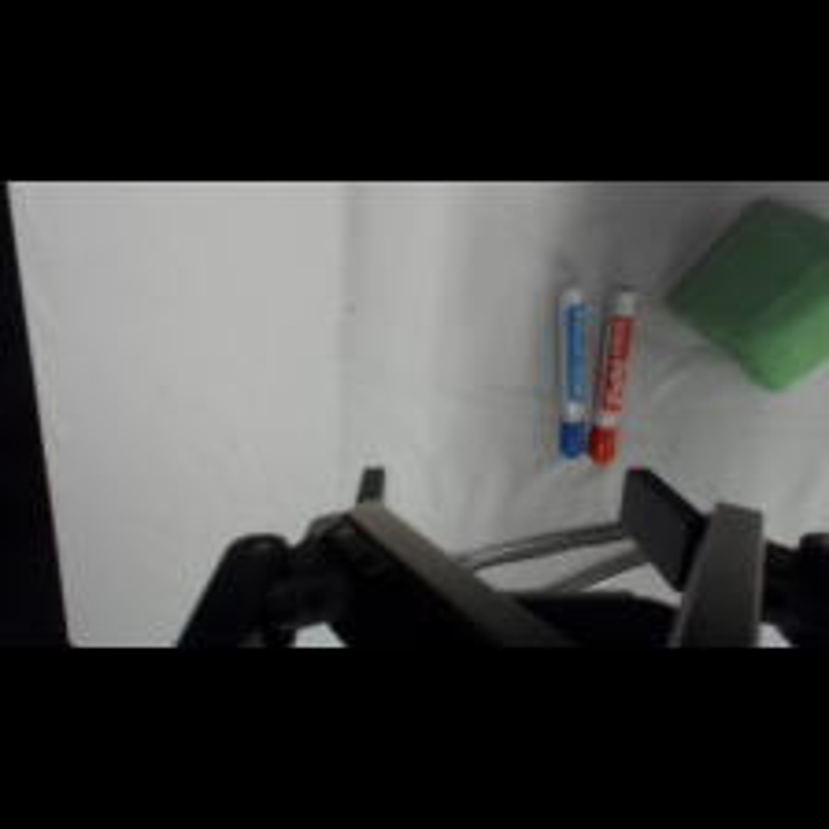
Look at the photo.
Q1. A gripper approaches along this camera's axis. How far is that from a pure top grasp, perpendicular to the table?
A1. 19 degrees.

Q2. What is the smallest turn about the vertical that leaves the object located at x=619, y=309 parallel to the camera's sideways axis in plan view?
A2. 88 degrees.

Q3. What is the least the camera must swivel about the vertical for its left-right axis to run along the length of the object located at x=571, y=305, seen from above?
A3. 86 degrees.

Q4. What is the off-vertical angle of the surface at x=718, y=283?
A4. 45 degrees.

